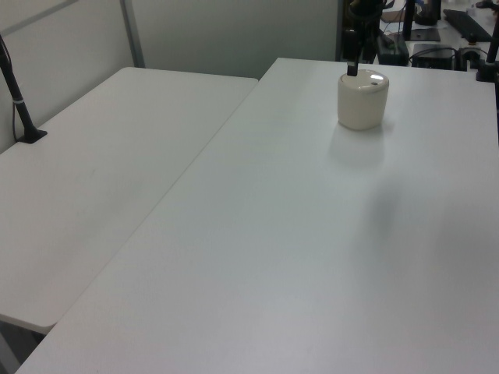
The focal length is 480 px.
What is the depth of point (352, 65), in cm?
101.6
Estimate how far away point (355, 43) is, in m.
0.967
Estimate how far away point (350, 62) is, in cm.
101.1
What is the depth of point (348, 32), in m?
0.966
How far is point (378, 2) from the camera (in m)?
0.953
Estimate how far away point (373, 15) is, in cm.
96.3
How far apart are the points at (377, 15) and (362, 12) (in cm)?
3.4
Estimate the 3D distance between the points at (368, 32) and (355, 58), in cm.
6.5
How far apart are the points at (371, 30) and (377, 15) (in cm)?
4.9
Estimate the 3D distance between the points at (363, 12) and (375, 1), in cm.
3.0
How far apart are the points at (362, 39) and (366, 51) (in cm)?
9.1
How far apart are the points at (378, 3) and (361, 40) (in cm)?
8.0
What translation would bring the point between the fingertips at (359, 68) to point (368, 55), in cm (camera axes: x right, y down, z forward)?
2.4, -3.3, 1.9
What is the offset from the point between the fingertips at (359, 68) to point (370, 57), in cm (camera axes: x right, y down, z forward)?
2.9, -3.0, 1.8
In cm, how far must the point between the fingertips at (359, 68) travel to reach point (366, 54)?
4.6
